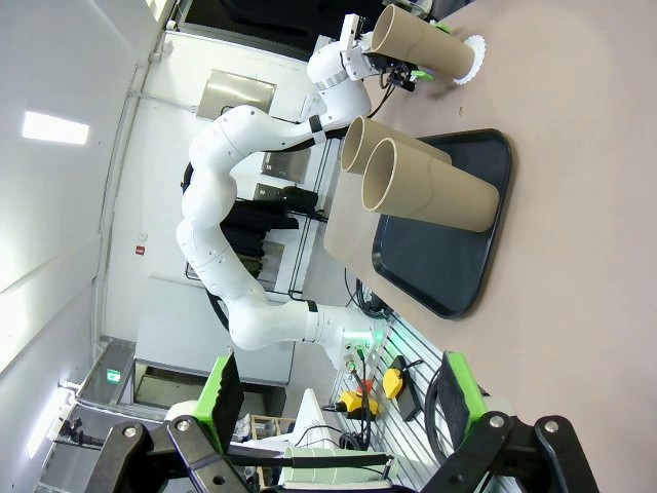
The range from the camera to the lacy coaster at pixel (478, 47) is 51.5cm.
The camera sees point (476, 38) at a depth of 52.1cm.
Point (381, 400) is at a depth of 88.8cm.
Seen from the camera, of point (78, 34) and point (390, 29) the further one is point (78, 34).
Point (279, 379) has a depth from the camera of 457.2cm.
Between point (393, 47) and point (30, 321), the one closer to the camera is point (393, 47).
